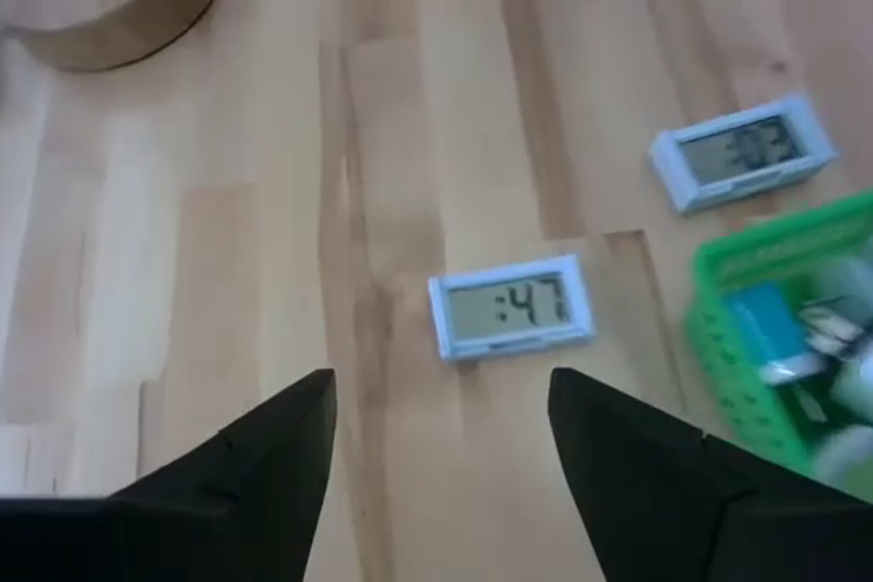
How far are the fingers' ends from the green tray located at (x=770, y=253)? Distance is 5 inches.
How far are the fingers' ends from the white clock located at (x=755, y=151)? Distance is 8 inches.
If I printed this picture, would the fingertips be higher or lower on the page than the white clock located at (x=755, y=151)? In the picture, the fingertips appear lower than the white clock located at (x=755, y=151).
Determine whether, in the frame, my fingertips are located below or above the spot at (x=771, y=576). In the frame, the fingertips are above the spot at (x=771, y=576).
